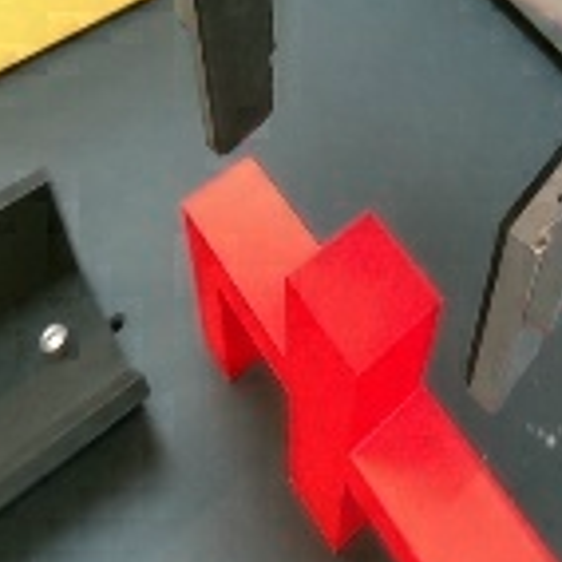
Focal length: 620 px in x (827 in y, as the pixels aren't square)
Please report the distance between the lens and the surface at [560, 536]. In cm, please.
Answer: 23 cm from the camera.
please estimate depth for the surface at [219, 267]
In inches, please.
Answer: Estimated at 8 in.
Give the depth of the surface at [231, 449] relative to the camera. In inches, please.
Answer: Estimated at 10 in.
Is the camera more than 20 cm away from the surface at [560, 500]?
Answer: yep
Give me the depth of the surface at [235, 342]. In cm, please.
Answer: Estimated at 26 cm.
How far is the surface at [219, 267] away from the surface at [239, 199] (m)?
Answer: Estimated: 0.02 m.
